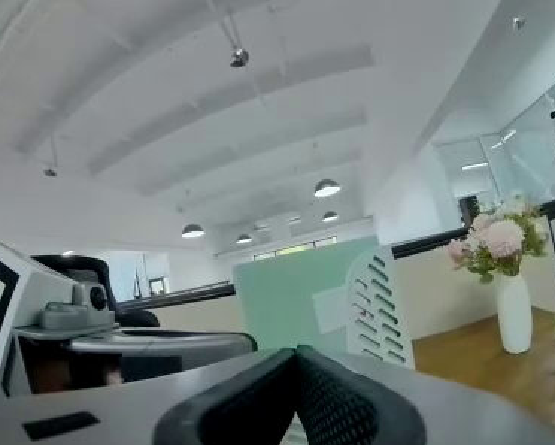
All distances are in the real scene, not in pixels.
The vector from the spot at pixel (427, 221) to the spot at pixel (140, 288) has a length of 6.44 m.
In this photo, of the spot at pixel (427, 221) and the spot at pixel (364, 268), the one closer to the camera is the spot at pixel (364, 268).
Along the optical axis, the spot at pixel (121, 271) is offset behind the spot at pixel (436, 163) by 2.50 m.
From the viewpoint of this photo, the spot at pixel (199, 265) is 6.00 m away.
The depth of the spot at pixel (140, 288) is 5.25 m.
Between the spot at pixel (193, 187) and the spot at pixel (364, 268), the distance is 5.26 m.
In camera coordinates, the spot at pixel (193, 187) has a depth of 5.07 m.
